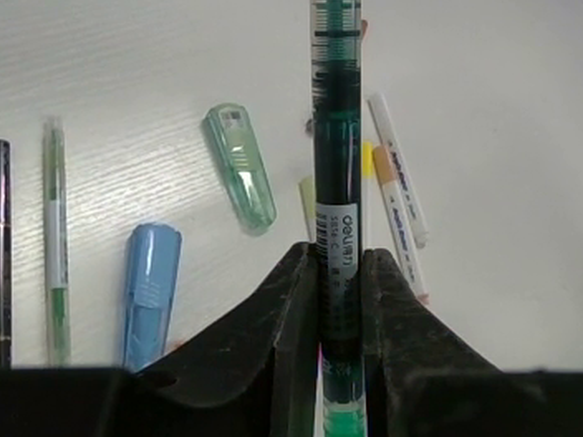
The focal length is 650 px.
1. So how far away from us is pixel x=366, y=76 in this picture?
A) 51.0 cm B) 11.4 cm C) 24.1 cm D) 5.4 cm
A)
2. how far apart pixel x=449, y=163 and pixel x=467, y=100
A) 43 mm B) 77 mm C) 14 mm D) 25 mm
B)
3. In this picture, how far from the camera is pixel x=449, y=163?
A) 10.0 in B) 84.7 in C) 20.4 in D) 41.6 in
C)
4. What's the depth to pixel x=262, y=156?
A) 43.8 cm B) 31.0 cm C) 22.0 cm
A)
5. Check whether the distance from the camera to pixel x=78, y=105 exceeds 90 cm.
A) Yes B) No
B)
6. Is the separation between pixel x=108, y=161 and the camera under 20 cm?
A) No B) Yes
A)
